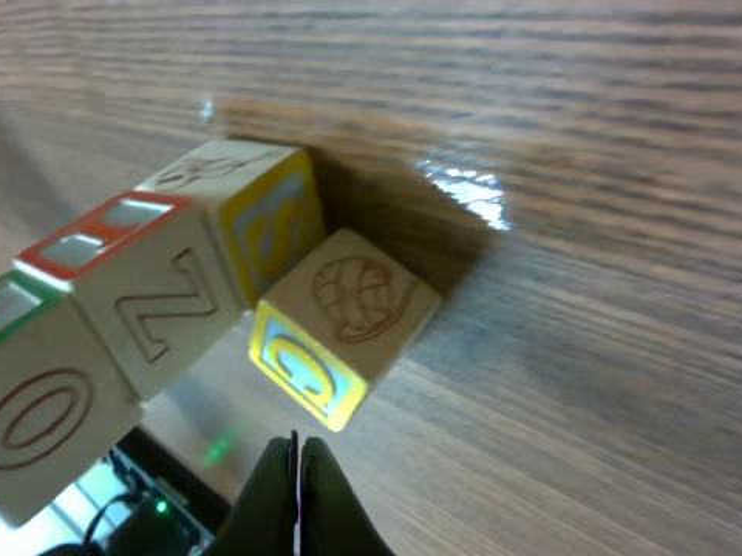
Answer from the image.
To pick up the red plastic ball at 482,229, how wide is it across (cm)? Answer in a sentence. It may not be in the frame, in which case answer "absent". absent
What's the distance from my viewpoint to the single yellow cube at 342,331 (cm)? Answer in a sentence. It may not be in the frame, in which case answer "absent". Relative to the camera, the single yellow cube at 342,331 sits at a depth of 10.3 centimetres.
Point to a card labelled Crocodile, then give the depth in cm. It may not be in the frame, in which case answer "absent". absent
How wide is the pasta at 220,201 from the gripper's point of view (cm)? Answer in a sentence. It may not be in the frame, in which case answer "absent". absent
